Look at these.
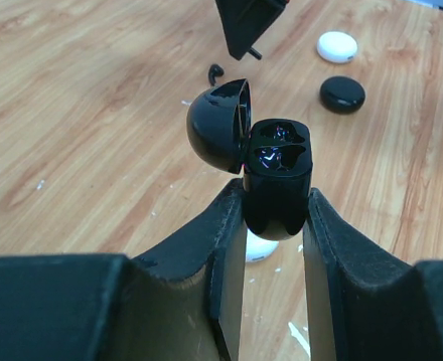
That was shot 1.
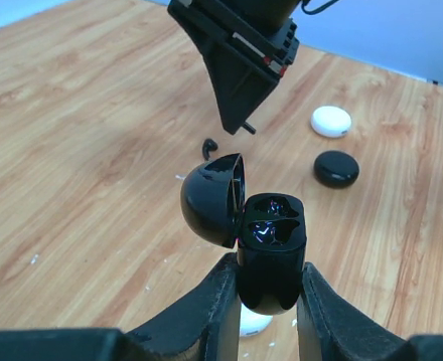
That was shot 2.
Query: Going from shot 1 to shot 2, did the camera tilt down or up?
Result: Up.
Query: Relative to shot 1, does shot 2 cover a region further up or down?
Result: Up.
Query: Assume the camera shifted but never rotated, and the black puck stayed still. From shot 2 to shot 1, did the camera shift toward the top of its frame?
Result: No.
